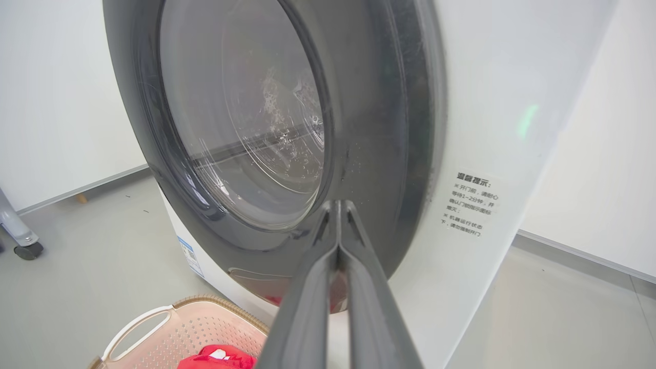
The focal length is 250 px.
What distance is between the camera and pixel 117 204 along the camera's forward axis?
88.2cm

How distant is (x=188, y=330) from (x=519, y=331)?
2.362 ft

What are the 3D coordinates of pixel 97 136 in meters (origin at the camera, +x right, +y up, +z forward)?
(-0.735, 0.153, 0.799)

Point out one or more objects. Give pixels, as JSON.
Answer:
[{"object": "pale label", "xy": [468, 204]}, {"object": "washing machine", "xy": [491, 102]}]

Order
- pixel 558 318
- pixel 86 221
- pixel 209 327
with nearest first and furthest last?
pixel 209 327
pixel 558 318
pixel 86 221

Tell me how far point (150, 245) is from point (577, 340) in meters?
1.133

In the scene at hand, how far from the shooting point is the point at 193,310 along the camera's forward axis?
17.16 inches

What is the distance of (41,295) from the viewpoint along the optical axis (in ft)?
1.819

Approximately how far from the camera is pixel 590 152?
0.596 m

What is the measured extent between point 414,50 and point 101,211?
109.0 centimetres

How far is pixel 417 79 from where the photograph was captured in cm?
12.8

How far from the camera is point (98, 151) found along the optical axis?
0.816m

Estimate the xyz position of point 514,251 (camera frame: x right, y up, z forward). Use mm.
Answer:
(636, -229, 815)

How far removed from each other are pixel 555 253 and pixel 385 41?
0.972 meters

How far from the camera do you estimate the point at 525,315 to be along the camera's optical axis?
1.986 feet

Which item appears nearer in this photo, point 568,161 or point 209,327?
point 209,327

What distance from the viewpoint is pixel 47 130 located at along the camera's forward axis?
2.287ft

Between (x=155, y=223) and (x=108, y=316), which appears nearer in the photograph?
(x=108, y=316)
